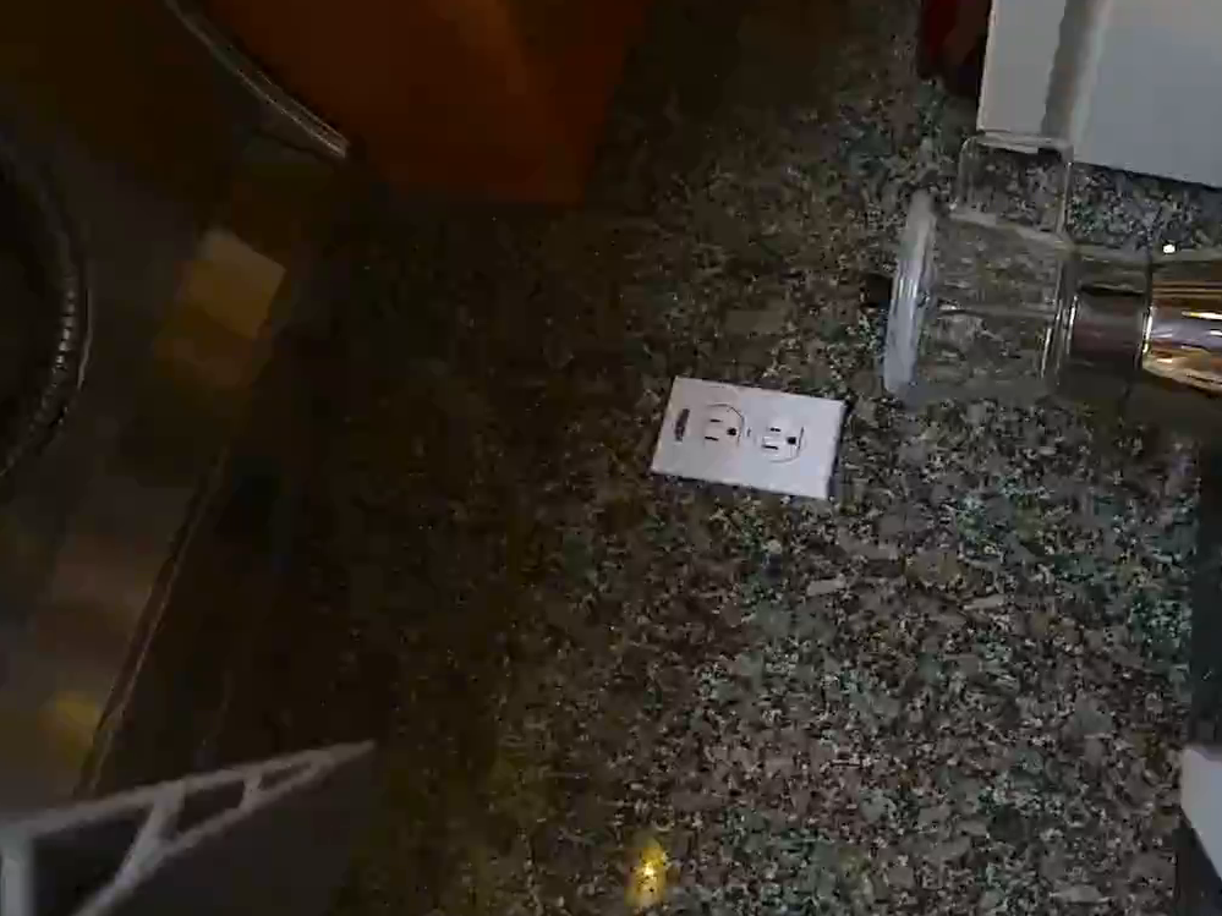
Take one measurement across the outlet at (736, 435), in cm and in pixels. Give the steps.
Physical size ≈ 11.2 cm
Opposite edges: (662, 423), (835, 451)
Apparent size = √((835 - 662)² + (451 - 423)²) = 175 px
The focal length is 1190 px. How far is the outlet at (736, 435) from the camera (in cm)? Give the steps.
Distance from the camera = focal length × physical size / apparent size = 1190 × 11.2 / 175 = 76.2 cm
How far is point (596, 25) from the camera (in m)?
0.810
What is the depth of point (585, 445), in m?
0.761
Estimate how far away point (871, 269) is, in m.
0.806
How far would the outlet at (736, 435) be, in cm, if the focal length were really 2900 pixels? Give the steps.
Distance from the camera = focal length × physical size / apparent size = 2900 × 11.2 / 175 = 185.6 cm
